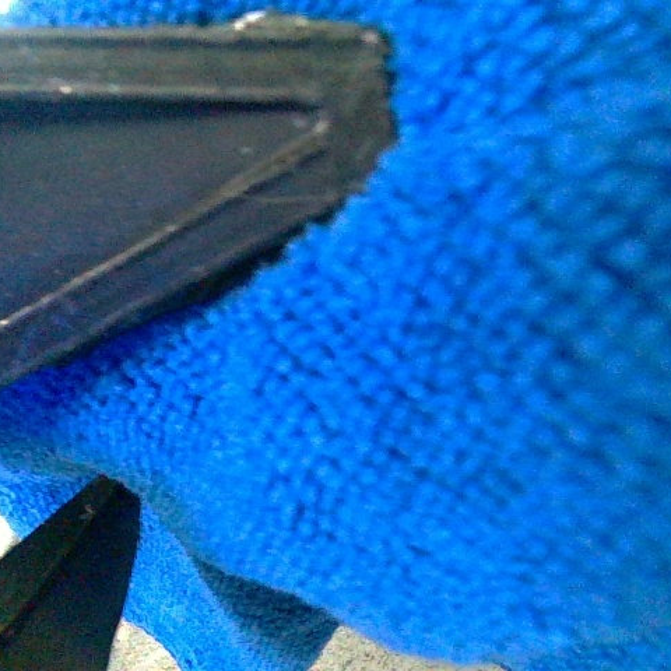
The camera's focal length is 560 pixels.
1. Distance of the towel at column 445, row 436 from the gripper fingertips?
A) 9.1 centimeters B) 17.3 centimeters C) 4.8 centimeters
C
